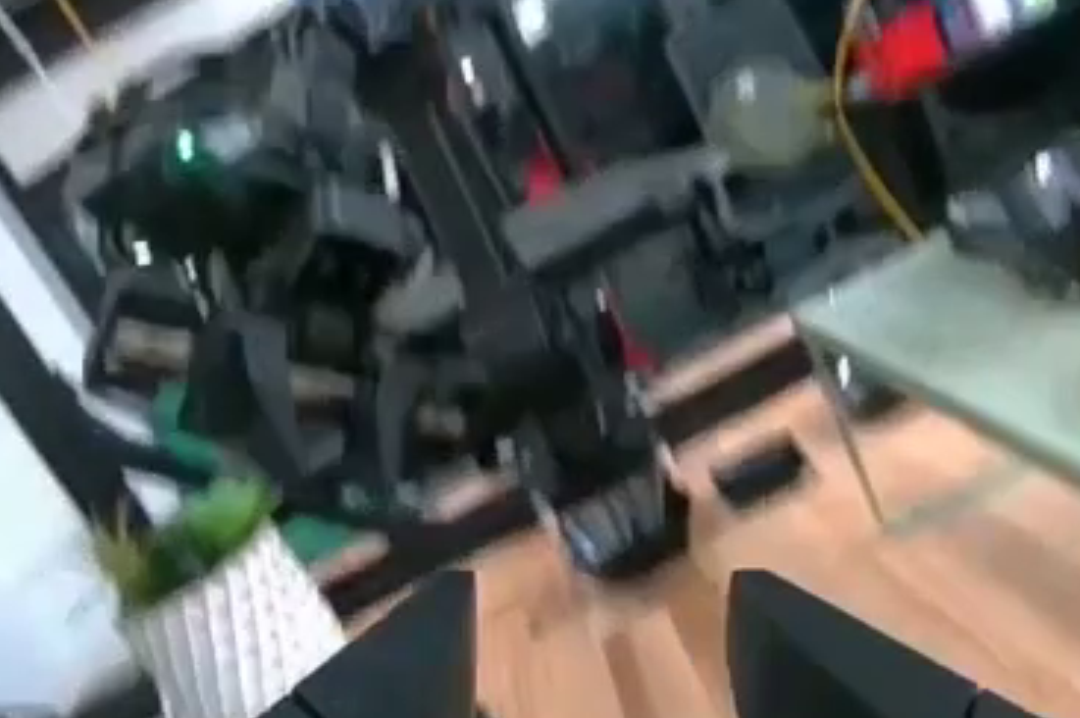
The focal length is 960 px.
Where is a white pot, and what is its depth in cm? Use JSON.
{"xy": [242, 634], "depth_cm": 66.3}
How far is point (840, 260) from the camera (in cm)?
365.2
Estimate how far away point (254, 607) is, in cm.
66.8
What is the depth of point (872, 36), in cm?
251.6
